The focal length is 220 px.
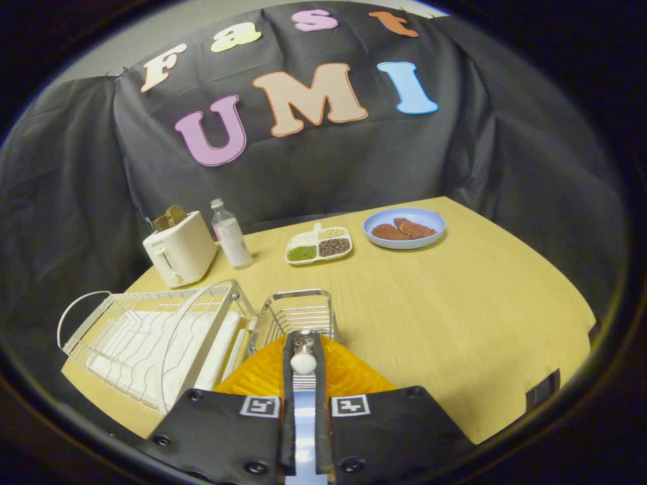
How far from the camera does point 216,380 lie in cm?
20.4

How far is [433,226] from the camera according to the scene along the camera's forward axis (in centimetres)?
49.0

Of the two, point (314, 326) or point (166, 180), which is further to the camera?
point (166, 180)

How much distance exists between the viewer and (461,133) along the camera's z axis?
0.60 meters

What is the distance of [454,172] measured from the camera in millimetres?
672

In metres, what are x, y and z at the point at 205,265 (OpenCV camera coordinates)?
(-0.314, 0.068, 0.531)

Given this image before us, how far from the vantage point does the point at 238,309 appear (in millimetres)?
367

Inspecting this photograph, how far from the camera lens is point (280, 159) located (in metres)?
0.73

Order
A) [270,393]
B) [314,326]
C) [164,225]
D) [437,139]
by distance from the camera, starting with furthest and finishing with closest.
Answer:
[437,139] > [164,225] > [314,326] > [270,393]

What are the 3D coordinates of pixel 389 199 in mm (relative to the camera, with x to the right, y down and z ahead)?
(237, -176, 757)

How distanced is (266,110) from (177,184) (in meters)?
0.50

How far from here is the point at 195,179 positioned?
75.6cm

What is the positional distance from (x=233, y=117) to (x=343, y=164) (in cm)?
46.1

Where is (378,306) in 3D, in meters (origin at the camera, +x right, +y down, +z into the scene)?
(0.085, 0.110, 0.315)

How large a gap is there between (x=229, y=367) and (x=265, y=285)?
0.22 m

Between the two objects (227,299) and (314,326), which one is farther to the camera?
(314,326)

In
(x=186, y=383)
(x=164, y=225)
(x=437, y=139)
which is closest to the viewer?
(x=186, y=383)

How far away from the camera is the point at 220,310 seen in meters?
0.24

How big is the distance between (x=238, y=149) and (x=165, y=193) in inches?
15.89

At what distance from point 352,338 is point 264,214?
0.68 metres

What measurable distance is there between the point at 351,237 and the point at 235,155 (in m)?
0.56

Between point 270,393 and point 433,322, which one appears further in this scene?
point 433,322

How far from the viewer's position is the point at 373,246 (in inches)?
19.07
